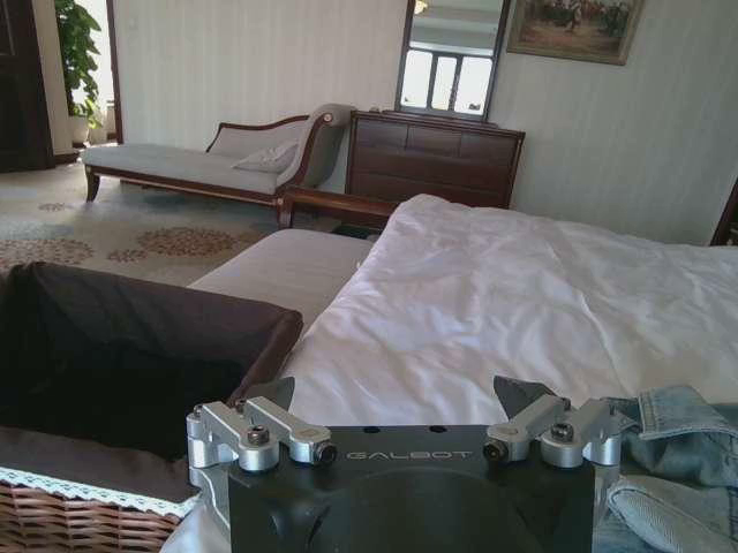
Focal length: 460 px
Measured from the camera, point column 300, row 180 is 120.6 in away.
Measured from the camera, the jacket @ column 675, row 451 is 14.1 in away.
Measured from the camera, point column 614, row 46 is 122.5 in away.
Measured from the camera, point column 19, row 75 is 149.5 in away.
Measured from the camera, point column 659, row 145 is 128.9 in away.
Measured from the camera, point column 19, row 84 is 150.2 in away.
